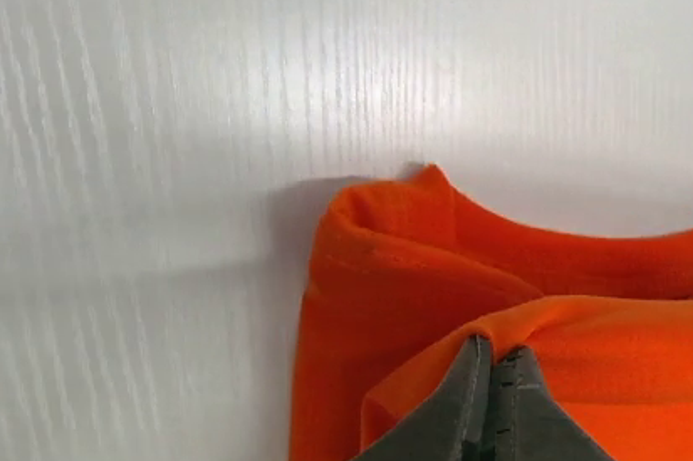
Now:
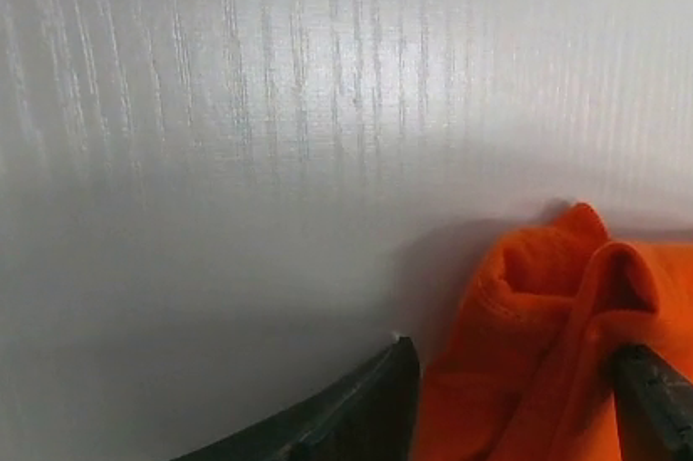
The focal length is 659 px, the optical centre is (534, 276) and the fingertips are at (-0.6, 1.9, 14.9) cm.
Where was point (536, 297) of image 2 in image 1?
[386, 236]
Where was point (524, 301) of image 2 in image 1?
[375, 237]
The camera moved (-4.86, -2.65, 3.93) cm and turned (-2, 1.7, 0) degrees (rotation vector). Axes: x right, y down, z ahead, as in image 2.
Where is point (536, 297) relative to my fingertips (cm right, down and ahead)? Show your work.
In image 1: (386, 236)
Lens distortion: small
Without the rotation = (386, 236) rotated by (2, -1.7, 0) degrees = (365, 212)
Shift in x = 365 - 536 = -171 px
Pixels from centre = 365 - 534 = -169 px
Depth = (focal length * move right - pixels from centre * move ahead) / shift = (659 * (-4.86) - (-169) * 3.93) / (-171) = (-3202.74 - (-664.17)) / (-171) = -2538.57 / (-171) = 14.8 cm
Right of the camera = (x - centre x) * depth / focal length = (536 - 534) * 14.8 / 659 = 0.0 cm
Down from the camera = (y - centre y) * depth / focal length = (297 - 276) * 14.8 / 659 = 0.5 cm
From the fingertips = (right, down, depth) - fingertips = (0.0, 0.5, 14.8) - (-0.6, 1.9, 14.9) = (0.6, -1.4, -0.1) cm
Between the fingers? maybe
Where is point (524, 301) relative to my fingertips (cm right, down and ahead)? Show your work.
In image 1: (375, 237)
Lens distortion: small
Without the rotation = (375, 237) rotated by (2, -1.7, 0) degrees = (354, 213)
Shift in x = 354 - 524 = -170 px
Pixels from centre = 354 - 534 = -180 px
Depth = (focal length * move right - pixels from centre * move ahead) / shift = (659 * (-4.86) - (-180) * 3.93) / (-170) = (-3202.74 - (-707.4)) / (-170) = -2495.34 / (-170) = 14.7 cm
Right of the camera = (x - centre x) * depth / focal length = (524 - 534) * 14.7 / 659 = -0.2 cm
Down from the camera = (y - centre y) * depth / focal length = (301 - 276) * 14.7 / 659 = 0.6 cm
From the fingertips = (right, down, depth) - fingertips = (-0.2, 0.6, 14.7) - (-0.6, 1.9, 14.9) = (0.4, -1.3, -0.2) cm
Between the fingers? maybe
